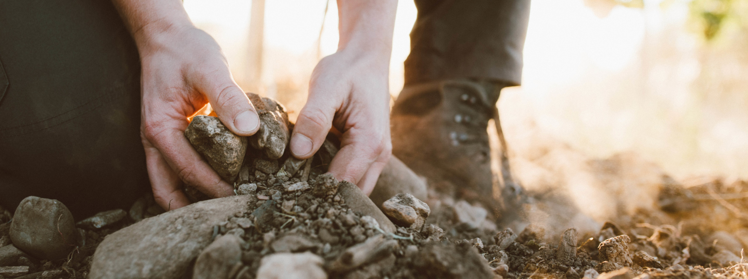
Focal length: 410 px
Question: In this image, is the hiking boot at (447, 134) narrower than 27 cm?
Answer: Yes.

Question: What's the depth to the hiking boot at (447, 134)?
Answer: 48.4 cm.

